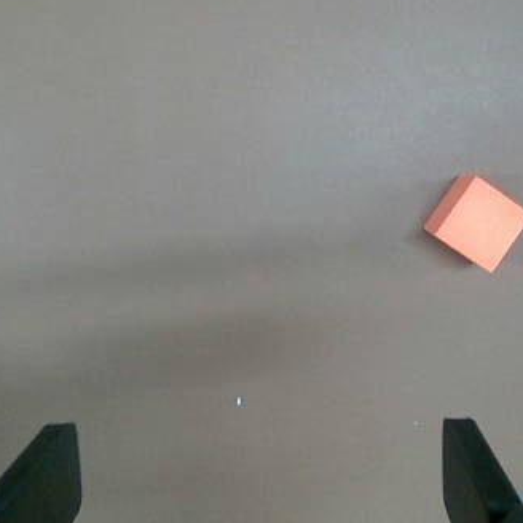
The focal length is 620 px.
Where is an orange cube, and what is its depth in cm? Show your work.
Location: (480, 224)
Edge pixels: (443, 197), (511, 245)
Apparent size = sqrt((511 - 443)^2 + (245 - 197)^2) = 83 px
Physical size ≈ 7.2 cm
Distance from the camera = focal length * physical size / apparent size = 620 * 7.2 / 83 = 53.8 cm
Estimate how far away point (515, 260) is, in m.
0.585
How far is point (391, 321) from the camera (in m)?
0.591
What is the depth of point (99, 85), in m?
0.585
